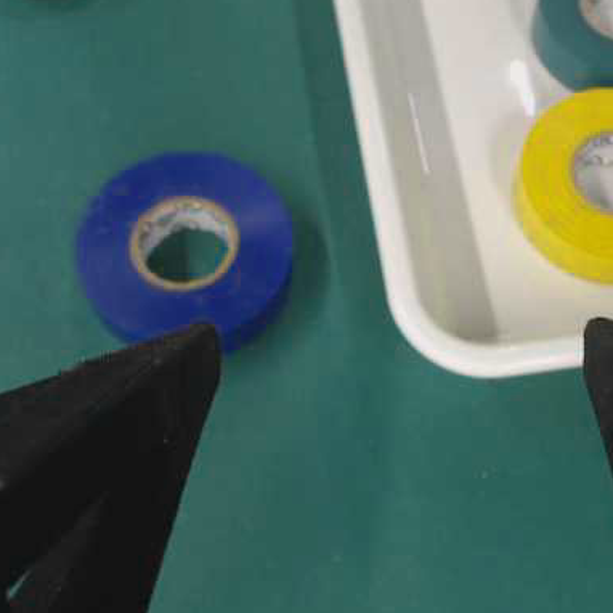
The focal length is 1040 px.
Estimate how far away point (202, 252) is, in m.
0.379
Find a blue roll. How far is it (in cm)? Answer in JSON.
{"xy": [169, 193], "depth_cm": 36.9}
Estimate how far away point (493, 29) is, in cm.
43.2
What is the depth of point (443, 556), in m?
0.339
